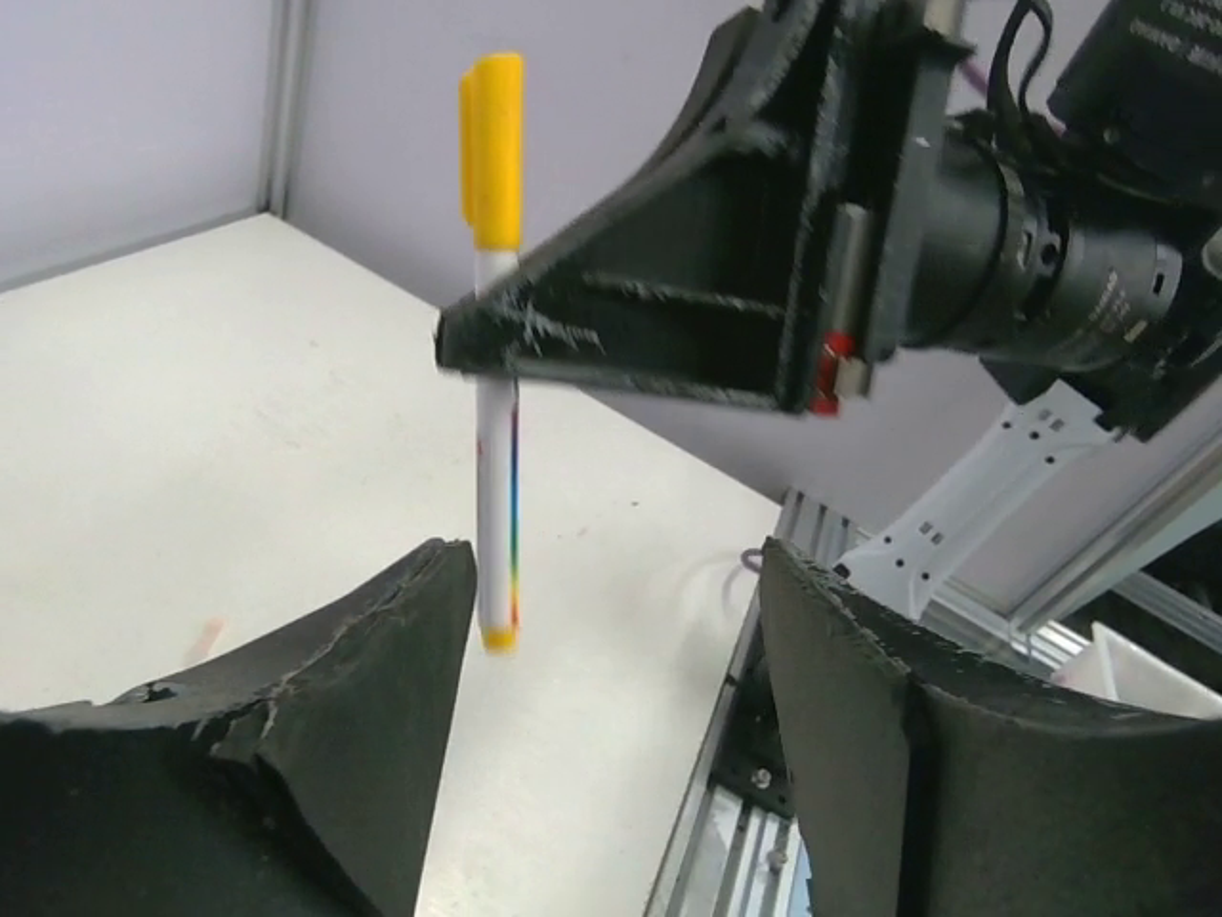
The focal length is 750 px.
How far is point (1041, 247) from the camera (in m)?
0.197
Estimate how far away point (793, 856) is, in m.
0.529
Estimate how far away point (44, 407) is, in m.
0.568
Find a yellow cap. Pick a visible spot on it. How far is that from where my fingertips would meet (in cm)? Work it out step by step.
Where the fingertips would meet: pixel (612, 557), depth: about 14.9 cm
Yellow cap: pixel (493, 85), depth: about 16.4 cm
Ahead = object depth - fingertip depth = 16.4 - 14.9 = 1.5 cm
Right of the fingertips: about -2.6 cm
Down from the fingertips: about -10.2 cm
Straight-line distance = sqrt(ahead^2 + right^2 + down^2) = sqrt(1.5^2 + (-2.6)^2 + (-10.2)^2) = 10.6 cm
